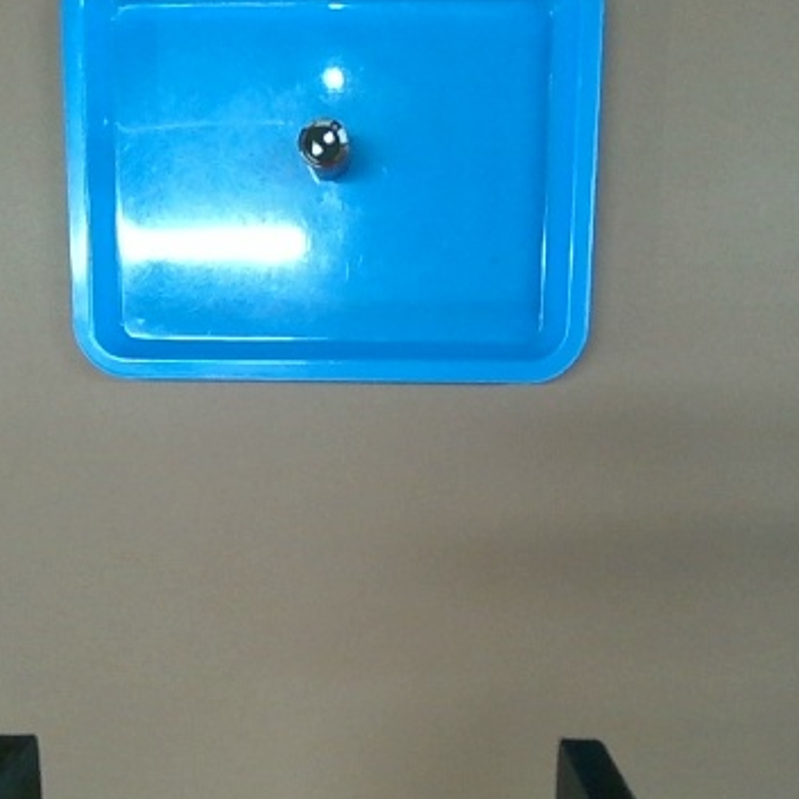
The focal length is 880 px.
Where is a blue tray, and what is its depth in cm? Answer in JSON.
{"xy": [234, 254], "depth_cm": 58.6}
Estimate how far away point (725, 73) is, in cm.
55.8
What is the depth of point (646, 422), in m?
0.595
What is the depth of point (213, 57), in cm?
56.6
